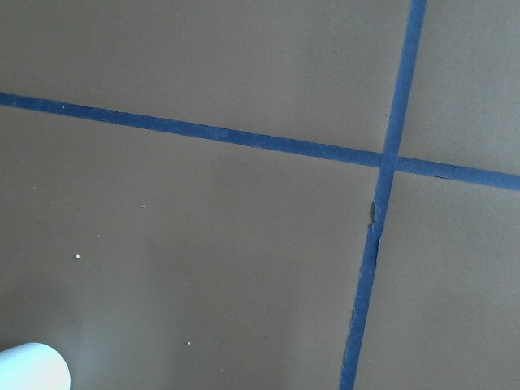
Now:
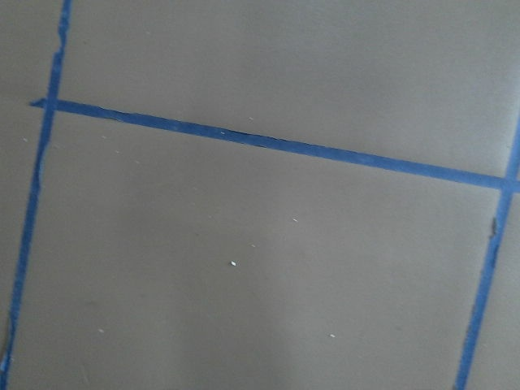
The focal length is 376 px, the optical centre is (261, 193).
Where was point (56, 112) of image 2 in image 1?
out of view
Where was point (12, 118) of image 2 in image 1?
out of view
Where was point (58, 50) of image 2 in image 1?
out of view
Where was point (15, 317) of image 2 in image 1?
out of view
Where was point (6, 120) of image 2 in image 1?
out of view
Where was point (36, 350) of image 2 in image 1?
out of view
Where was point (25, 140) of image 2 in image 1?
out of view
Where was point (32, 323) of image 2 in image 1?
out of view
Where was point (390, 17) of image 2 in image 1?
out of view
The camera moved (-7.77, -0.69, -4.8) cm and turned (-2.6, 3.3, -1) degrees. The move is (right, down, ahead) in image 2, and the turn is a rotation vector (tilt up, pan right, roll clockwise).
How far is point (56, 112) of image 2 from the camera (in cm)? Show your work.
Match in image 1: out of view, so can't triangulate
Depth ≈ 33.3 cm
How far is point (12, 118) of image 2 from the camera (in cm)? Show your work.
Match in image 1: out of view, so can't triangulate
Depth ≈ 33.6 cm
